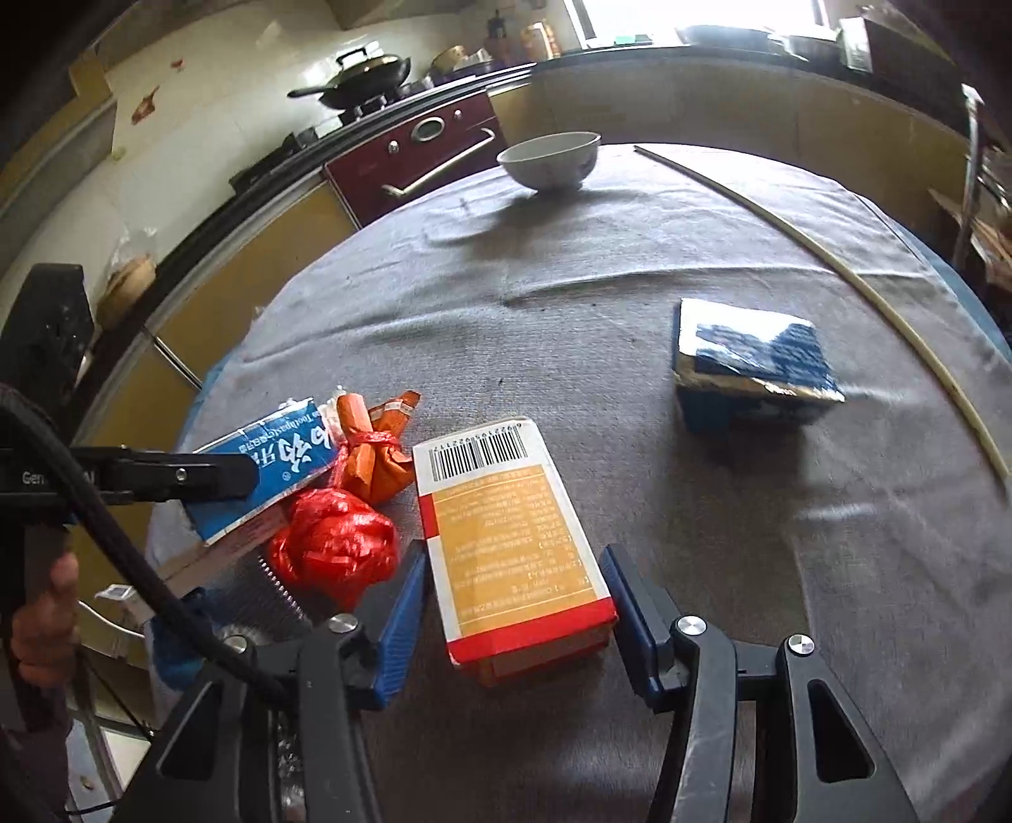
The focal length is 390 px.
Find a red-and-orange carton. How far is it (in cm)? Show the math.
Position in the image: (512, 544)
Opposite edges: (433, 568), (579, 522)
Span in the image = √((579 − 433)² + (568 − 522)²) = 153 px
Real span ≈ 4.4 cm
Distance from the camera = focal length × real span ÷ span in the image = 390 × 4.4 ÷ 153 = 11.2 cm
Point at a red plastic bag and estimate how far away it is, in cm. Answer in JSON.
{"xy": [333, 544], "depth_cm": 14.0}
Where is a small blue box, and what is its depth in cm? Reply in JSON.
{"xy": [752, 361], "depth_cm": 12.6}
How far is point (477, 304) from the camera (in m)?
0.276
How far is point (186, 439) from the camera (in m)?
0.340
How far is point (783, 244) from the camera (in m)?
0.221
